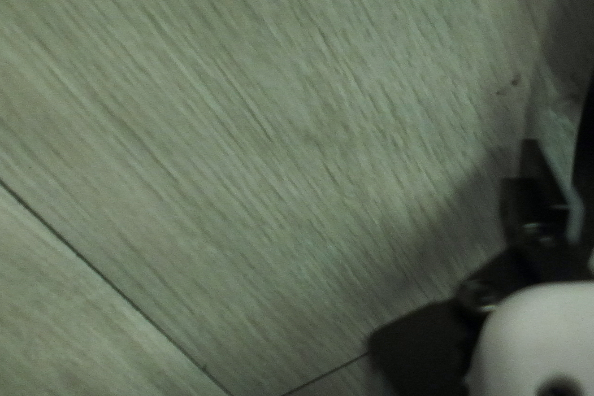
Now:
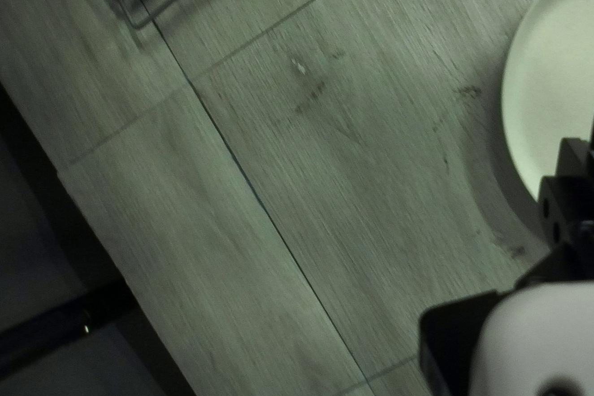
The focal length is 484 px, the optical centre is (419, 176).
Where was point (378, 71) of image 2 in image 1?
out of view
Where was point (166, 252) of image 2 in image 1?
out of view
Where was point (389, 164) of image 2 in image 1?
out of view
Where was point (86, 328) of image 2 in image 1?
out of view
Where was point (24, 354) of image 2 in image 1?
out of view
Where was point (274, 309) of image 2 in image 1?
out of view
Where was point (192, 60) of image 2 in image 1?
out of view
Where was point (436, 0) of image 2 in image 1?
out of view
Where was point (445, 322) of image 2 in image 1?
on the gripper
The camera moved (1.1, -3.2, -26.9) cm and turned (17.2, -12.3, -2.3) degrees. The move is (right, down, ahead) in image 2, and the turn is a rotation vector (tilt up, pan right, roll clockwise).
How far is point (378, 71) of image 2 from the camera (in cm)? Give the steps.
In image 1: out of view, so can't triangulate
Depth by eye ≈ 41.2 cm
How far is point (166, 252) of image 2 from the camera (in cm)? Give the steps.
In image 1: out of view, so can't triangulate
Depth by eye ≈ 45.9 cm
